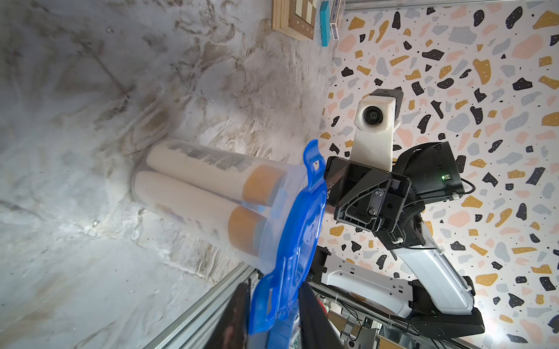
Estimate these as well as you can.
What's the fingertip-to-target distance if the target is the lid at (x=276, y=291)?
0.2 centimetres
